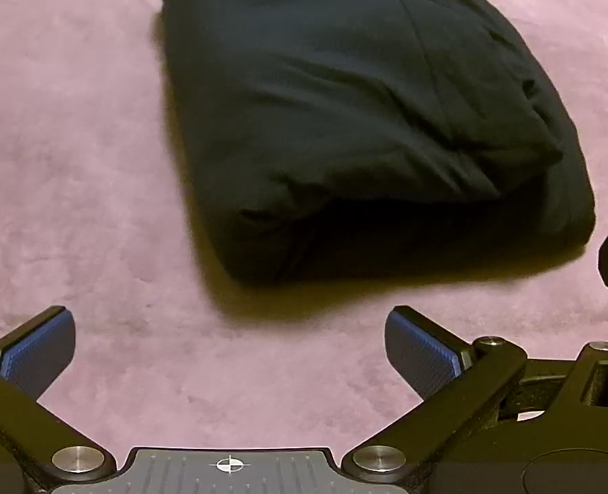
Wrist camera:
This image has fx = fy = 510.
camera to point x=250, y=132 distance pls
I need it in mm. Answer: About 249 millimeters.
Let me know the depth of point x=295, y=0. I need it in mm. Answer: About 294 millimeters.
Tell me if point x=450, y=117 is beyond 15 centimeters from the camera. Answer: Yes.
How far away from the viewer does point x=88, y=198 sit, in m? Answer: About 0.329 meters.
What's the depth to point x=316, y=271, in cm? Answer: About 29.6 centimeters.
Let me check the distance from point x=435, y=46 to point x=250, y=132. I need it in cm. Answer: About 12.0 centimeters.
